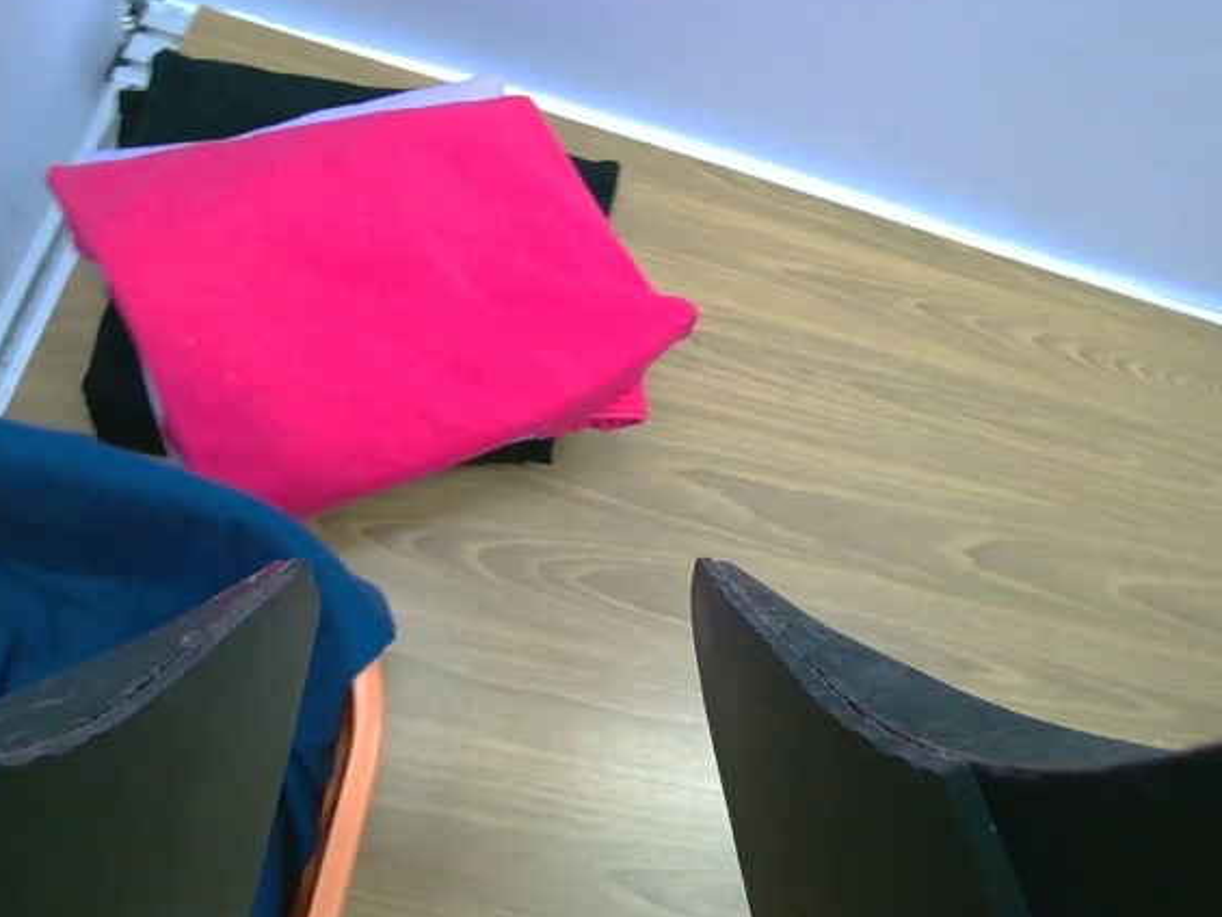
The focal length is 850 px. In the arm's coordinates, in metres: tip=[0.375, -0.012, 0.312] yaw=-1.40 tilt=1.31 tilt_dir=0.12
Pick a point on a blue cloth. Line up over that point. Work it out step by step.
Blue cloth: pixel (81, 546)
Going straight down, the gripper lands at: (405, 752)
Offset right in the image ≈ -0.128 m
Offset up in the image ≈ 0.058 m
Image right, in the arm's axes = (cos(yaw), sin(yaw)) = (cos(-1.40), sin(-1.40)) = (0.170, -0.985)
Image up, in the arm's axes = (-sin(yaw), cos(yaw)) = (0.985, 0.170)
Move = offset right × image right + offset up × image up = -0.128 × (0.170, -0.985) + 0.058 × (0.985, 0.170) = (0.035, 0.136) m
Target = tip + move = (0.375, -0.012) + (0.035, 0.136) = (0.410, 0.124) m
Length of the move = √(0.035² + 0.136²) = 0.140 m
Lined up to begin with (within 0.02 m)? 0.140 ≥ 0.02, so no
